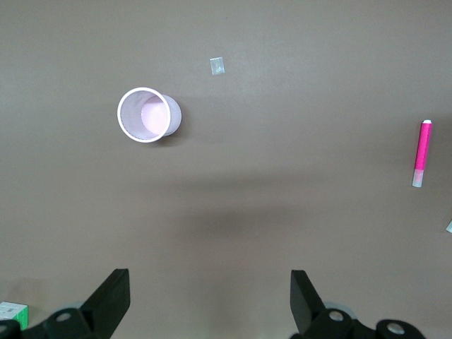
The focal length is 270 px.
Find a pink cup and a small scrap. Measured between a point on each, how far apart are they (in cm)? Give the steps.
Pink cup: at (146, 115), depth: about 53.6 cm
Small scrap: at (217, 66), depth: about 51.6 cm
Gap in the image plane: about 16.6 cm
Depth gap = 53.6 - 51.6 = 2.0 cm
Straight-line distance = sqrt(gap in the image plane^2 + depth gap^2) = sqrt(16.6^2 + 2.0^2) = 16.7 cm
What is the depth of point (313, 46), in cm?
50.1
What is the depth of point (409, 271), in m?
0.59
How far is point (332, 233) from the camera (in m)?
0.58
